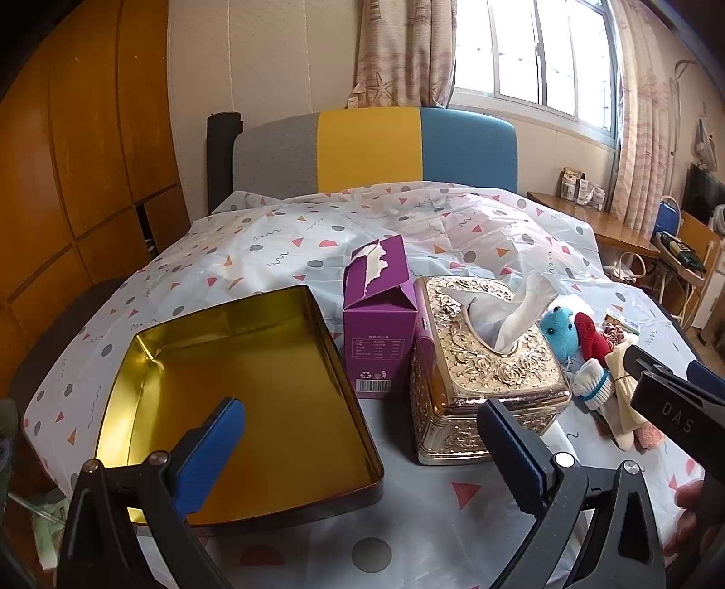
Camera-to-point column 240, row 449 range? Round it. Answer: It's about 24 centimetres away.
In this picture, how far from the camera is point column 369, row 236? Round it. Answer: It's about 65 centimetres away.
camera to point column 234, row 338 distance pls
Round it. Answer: I'd say 38 centimetres.
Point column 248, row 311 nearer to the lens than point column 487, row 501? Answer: Nope.
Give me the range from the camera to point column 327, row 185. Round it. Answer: 95 centimetres or so.
